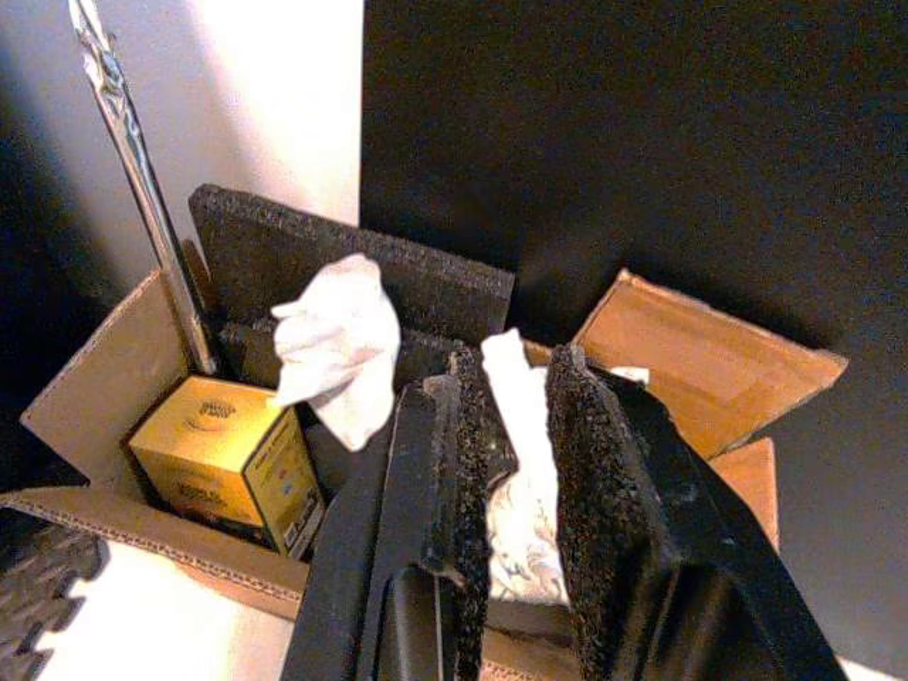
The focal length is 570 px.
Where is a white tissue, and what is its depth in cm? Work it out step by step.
Location: (335, 334)
Endpoints: (278, 354), (397, 351)
Span in the image = √((397 − 278)² + (354 − 351)²) = 119 px
Real span ≈ 8.6 cm
Distance from the camera = focal length × real span / span in the image = 570 × 8.6 / 119 = 41.2 cm
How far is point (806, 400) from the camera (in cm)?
38.6
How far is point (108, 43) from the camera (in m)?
0.354
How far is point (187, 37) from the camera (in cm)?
45.7
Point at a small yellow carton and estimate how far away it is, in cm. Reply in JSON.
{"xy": [222, 454], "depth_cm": 43.0}
